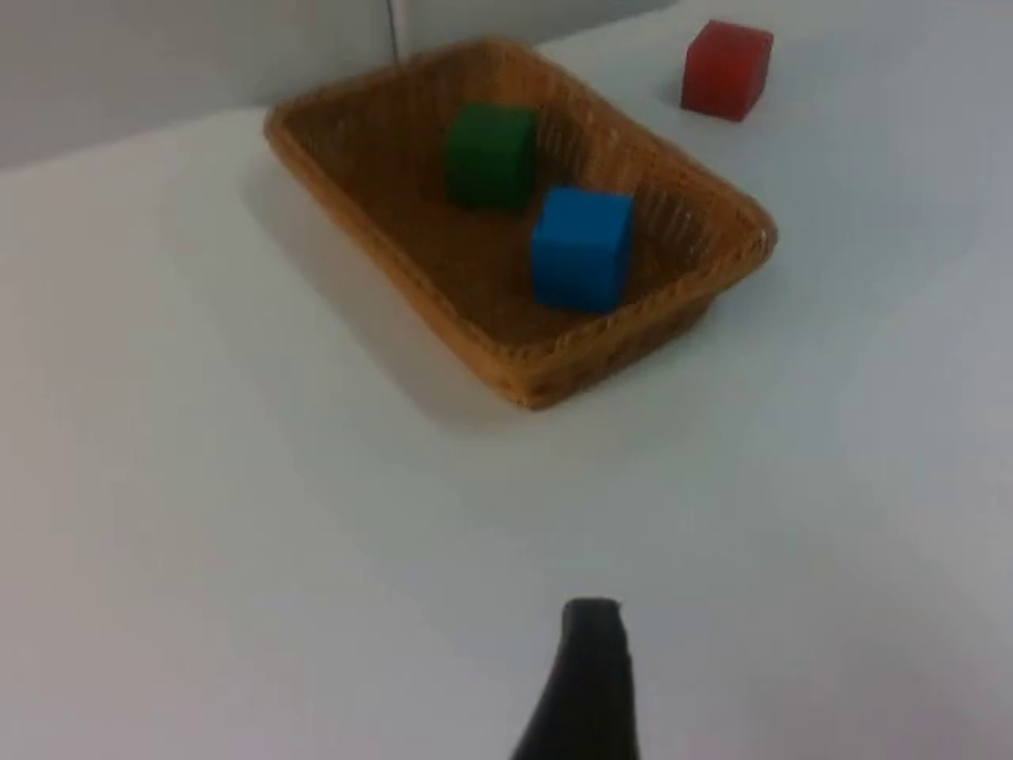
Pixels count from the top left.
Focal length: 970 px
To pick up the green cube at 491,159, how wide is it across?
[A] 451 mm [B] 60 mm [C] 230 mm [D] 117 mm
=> B
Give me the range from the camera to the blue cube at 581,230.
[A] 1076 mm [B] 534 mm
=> B
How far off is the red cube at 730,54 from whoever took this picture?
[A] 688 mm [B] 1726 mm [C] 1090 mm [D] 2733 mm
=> A
